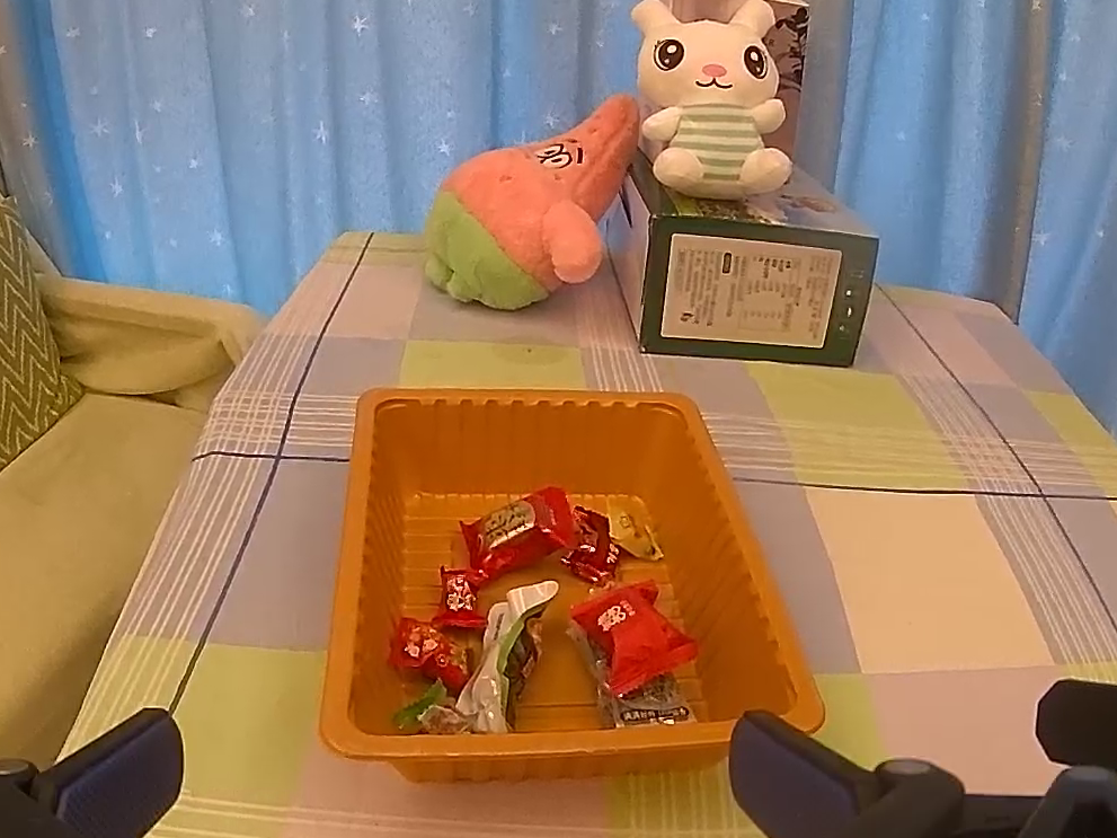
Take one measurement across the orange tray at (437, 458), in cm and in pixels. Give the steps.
Real span: about 21.3 cm
Opposite edges: (335, 583), (775, 590)
Apparent span = sqrt((775 - 335)^2 + (590 - 583)^2) = 440 px
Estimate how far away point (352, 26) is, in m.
0.967
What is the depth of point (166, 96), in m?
1.147
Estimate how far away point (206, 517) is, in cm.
52.9
